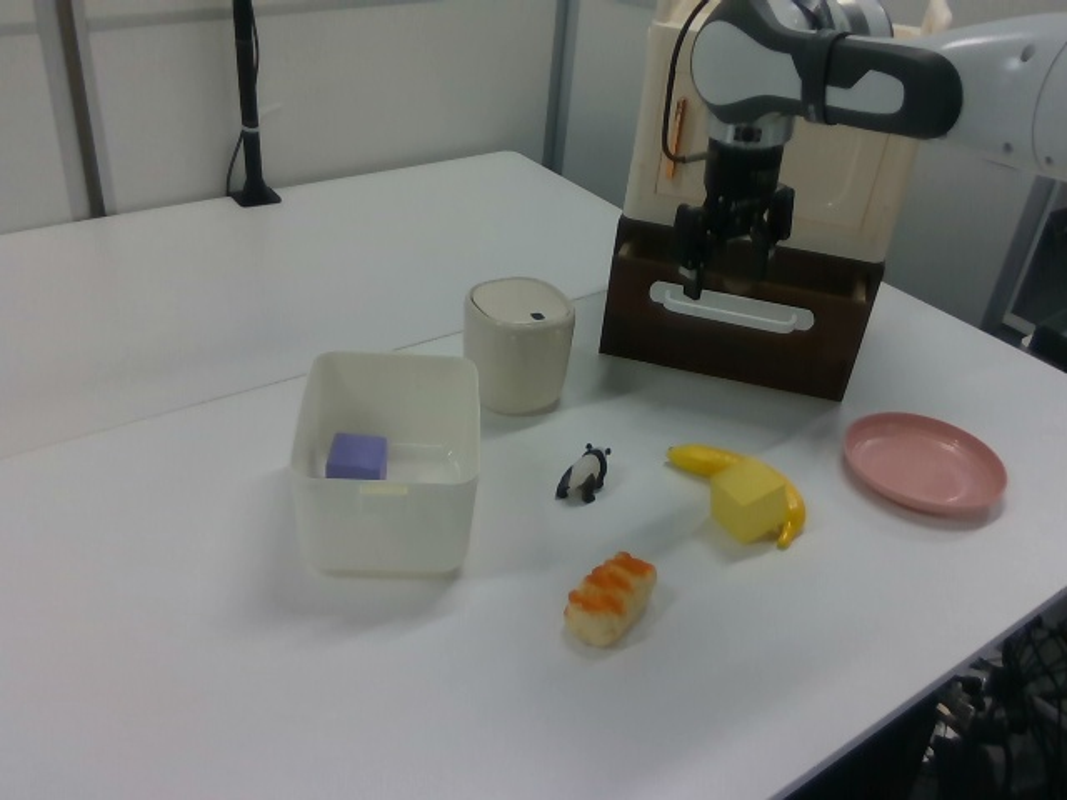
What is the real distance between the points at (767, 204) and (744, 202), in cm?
3.5
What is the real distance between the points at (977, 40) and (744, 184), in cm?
32.7
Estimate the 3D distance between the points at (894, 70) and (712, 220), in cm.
33.1
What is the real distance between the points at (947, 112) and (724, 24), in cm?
20.9
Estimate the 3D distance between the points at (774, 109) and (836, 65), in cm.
7.0
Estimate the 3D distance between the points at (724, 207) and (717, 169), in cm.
4.1
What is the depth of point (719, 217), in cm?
103.7
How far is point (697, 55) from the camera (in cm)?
85.2
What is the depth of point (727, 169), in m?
1.005
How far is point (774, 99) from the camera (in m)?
0.808
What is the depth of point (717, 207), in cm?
103.0
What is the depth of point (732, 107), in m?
0.848
